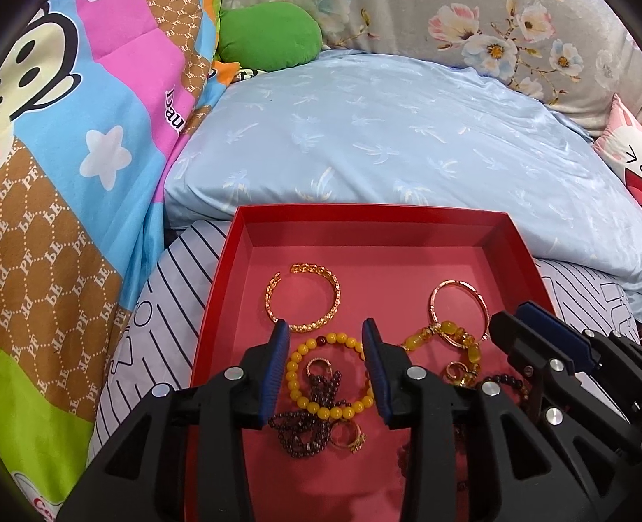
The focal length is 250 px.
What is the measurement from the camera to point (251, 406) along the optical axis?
0.067 m

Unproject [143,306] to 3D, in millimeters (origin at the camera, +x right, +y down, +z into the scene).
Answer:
(-167, 43, 192)

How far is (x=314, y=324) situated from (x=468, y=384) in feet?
0.404

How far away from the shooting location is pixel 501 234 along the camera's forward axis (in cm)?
19.2

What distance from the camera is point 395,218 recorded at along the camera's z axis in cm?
19.7

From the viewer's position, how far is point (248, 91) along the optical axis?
41.8cm

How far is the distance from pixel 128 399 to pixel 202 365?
10.4cm

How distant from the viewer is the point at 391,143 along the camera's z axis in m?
0.269

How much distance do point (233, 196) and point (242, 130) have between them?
0.129 metres

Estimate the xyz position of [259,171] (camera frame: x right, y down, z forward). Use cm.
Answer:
(-6.2, -8.9, 23.8)

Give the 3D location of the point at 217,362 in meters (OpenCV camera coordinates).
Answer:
(-0.067, 0.065, 0.144)

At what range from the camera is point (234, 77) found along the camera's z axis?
48.1 cm

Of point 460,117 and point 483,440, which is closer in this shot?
point 483,440

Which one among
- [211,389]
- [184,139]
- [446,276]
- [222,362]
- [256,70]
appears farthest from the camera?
[256,70]

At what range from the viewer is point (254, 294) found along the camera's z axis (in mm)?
197

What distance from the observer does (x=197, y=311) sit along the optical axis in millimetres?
191

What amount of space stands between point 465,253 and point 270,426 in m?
0.220

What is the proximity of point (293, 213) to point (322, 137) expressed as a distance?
13.3 cm

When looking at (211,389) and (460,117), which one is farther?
(460,117)

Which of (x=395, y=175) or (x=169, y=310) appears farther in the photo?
(x=395, y=175)

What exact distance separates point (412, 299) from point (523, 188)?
0.221 metres

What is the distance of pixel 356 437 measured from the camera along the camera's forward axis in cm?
12.9

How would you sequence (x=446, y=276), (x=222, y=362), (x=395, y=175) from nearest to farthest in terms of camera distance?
(x=222, y=362) → (x=446, y=276) → (x=395, y=175)
